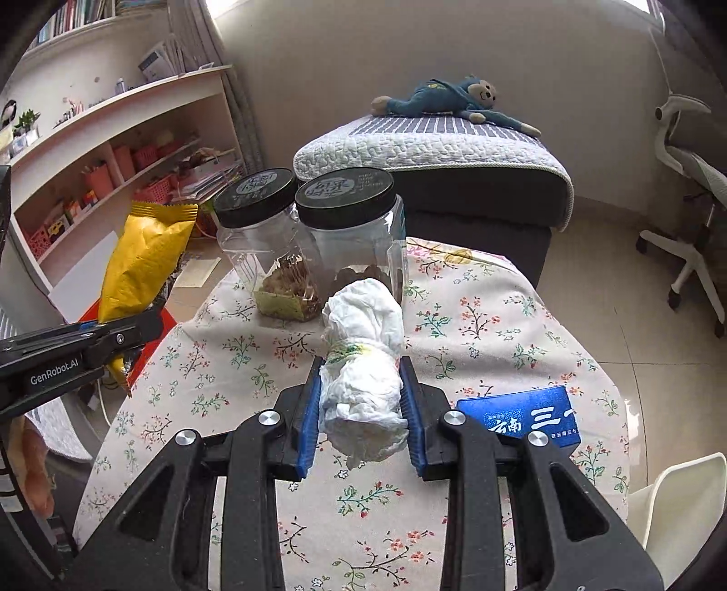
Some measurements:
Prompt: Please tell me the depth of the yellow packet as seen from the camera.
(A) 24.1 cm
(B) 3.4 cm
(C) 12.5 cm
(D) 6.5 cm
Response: C

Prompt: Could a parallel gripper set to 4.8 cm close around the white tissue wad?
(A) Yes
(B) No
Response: A

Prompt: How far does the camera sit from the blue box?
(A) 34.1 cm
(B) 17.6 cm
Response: B

